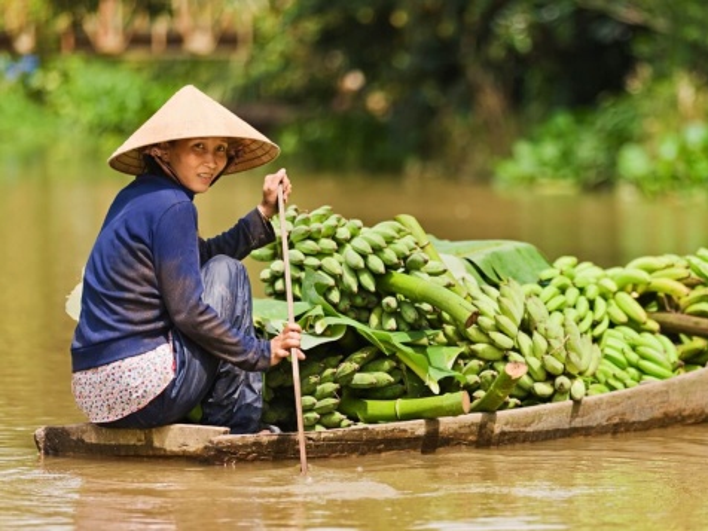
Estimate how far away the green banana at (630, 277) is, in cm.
1453.2
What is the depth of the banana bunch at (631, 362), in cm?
1389.3
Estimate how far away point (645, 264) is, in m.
14.831
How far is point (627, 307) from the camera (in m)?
14.315
